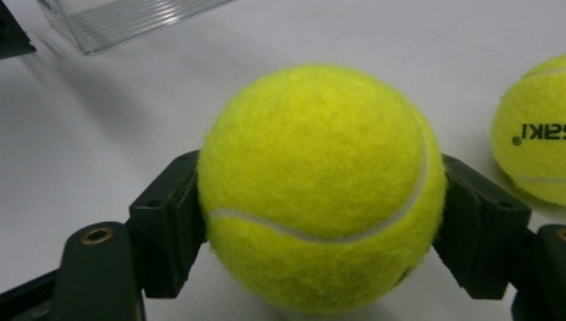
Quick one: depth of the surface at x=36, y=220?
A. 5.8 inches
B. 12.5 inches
A. 5.8 inches
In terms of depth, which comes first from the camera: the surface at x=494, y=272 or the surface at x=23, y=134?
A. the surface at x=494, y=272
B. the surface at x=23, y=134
A. the surface at x=494, y=272
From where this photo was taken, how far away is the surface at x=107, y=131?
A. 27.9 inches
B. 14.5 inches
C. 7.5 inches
C. 7.5 inches
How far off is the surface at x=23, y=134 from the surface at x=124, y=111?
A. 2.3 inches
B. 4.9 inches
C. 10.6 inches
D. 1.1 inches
A. 2.3 inches
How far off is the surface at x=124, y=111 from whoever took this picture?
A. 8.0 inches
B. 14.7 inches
A. 8.0 inches
